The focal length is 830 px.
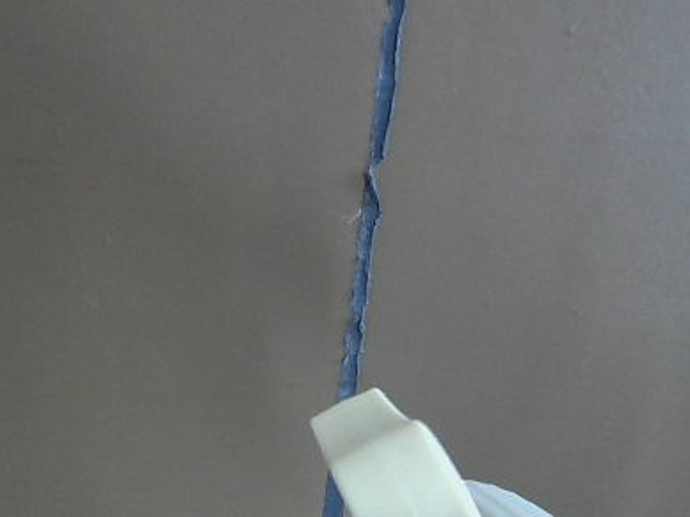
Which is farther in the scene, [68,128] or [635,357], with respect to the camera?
[635,357]

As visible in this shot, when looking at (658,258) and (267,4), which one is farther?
(658,258)

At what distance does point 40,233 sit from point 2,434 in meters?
0.09

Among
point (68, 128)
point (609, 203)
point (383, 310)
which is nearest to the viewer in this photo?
point (68, 128)

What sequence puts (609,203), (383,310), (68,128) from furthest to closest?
(609,203) → (383,310) → (68,128)

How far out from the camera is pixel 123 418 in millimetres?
338

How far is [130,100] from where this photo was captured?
1.050ft

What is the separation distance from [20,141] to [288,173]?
0.11 meters

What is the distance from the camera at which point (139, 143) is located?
1.061 ft

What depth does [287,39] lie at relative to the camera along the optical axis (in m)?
0.34

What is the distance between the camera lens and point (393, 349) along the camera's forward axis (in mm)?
372

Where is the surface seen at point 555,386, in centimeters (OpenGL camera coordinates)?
(10.0, -6.1, -40.1)

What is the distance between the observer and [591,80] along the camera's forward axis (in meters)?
0.38

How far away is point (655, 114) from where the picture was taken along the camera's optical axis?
1.286 ft

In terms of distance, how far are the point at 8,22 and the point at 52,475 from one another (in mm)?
181

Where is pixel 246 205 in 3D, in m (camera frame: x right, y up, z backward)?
(-0.041, 0.022, -0.341)

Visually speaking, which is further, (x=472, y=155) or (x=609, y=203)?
(x=609, y=203)

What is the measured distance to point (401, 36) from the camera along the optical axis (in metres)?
0.35

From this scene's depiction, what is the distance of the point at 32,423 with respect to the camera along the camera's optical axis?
0.33m

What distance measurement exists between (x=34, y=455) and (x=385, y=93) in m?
0.21

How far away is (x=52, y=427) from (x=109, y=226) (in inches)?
3.43

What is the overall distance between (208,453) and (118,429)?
0.135 feet

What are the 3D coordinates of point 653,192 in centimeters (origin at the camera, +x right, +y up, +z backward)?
(14.1, 3.0, -39.9)
